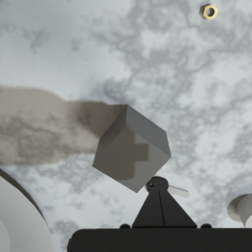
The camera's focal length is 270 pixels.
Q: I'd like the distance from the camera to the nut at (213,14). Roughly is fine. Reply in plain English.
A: Looks like 20 cm.
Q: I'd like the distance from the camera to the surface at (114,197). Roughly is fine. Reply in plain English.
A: Looks like 28 cm.
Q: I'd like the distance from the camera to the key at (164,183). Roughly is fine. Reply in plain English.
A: Looks like 27 cm.
